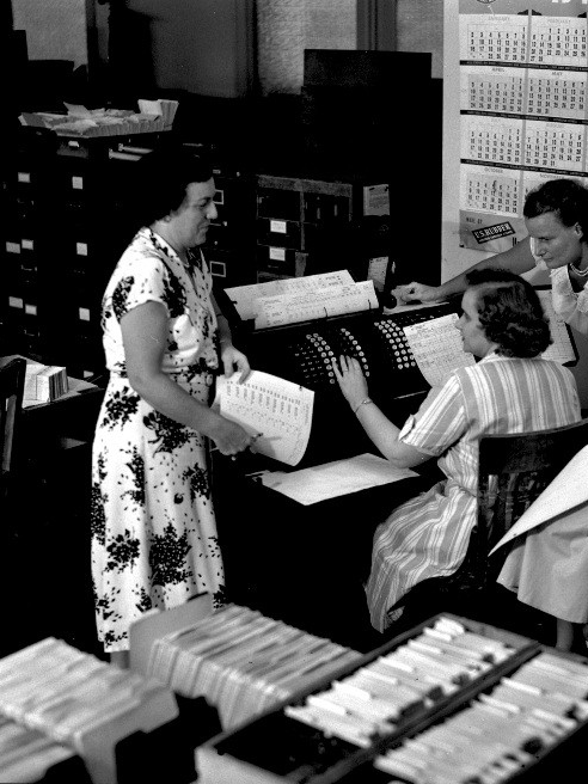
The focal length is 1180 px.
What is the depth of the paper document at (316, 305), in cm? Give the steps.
Endpoints: (256, 315), (375, 294)
Physical span ≈ 37.4 cm
Apparent span = √((375 − 256)² + (315 − 294)²) = 121 px
Depth = focal length × physical span / apparent span = 1180 × 37.4 / 121 = 364.7 cm
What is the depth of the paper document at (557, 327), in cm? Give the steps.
Endpoints: (551, 291), (558, 363)
Physical span ≈ 25.1 cm
Apparent span = √((558 − 551)² + (363 − 291)²) = 72 px
Depth = focal length × physical span / apparent span = 1180 × 25.1 / 72 = 411.4 cm
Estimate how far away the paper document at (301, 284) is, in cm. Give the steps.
Endpoints: (230, 301), (353, 280)
Physical span ≈ 38.4 cm
Apparent span = √((353 − 230)² + (301 − 280)²) = 125 px
Depth = focal length × physical span / apparent span = 1180 × 38.4 / 125 = 362.5 cm
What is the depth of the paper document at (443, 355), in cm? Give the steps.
Endpoints: (414, 324), (439, 387)
Physical span ≈ 21.4 cm
Apparent span = √((439 − 414)² + (387 − 324)²) = 68 px
Depth = focal length × physical span / apparent span = 1180 × 21.4 / 68 = 371.4 cm
